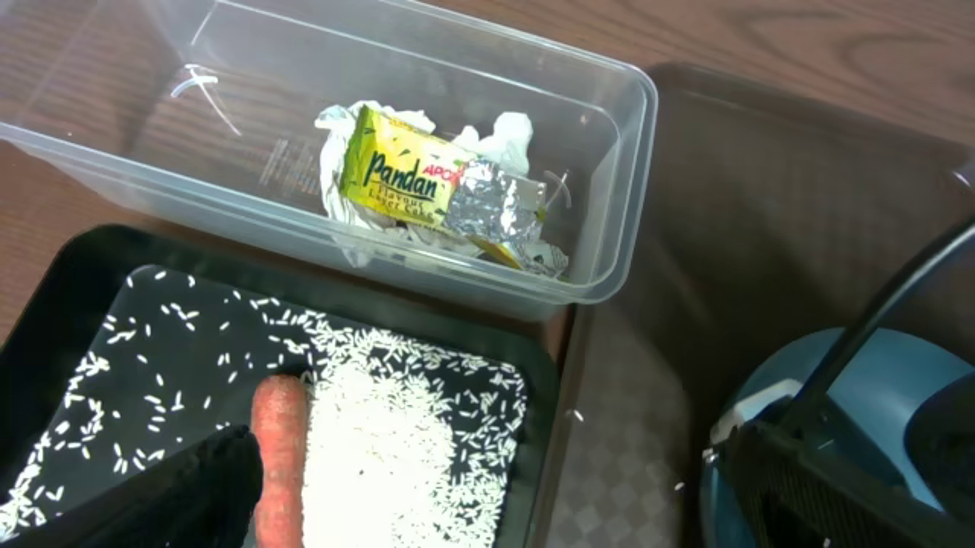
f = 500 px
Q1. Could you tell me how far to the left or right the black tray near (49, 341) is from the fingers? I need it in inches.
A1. left 9.1 inches

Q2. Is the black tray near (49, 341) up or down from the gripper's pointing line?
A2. down

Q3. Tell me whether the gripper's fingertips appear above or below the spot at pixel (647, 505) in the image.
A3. above

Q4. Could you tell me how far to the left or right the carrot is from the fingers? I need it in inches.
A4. left 4.2 inches

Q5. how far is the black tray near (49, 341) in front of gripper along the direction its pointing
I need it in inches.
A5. 5.7 inches

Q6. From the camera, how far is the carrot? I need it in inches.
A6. 9.9 inches

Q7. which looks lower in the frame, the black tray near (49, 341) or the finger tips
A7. the finger tips

